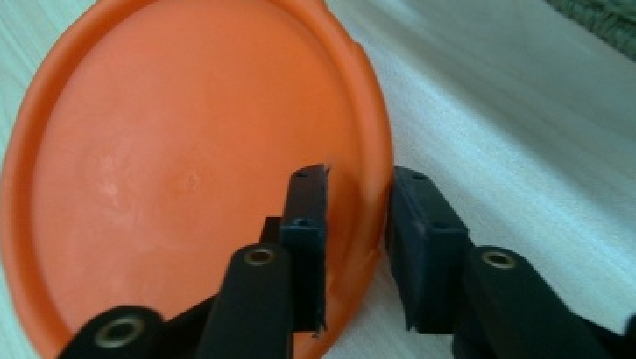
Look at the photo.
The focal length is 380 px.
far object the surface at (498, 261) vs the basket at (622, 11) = basket at (622, 11)
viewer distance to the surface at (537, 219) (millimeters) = 112
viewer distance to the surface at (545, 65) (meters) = 0.120
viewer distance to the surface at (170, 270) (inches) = 4.7
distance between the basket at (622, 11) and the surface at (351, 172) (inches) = 3.4
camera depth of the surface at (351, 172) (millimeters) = 99
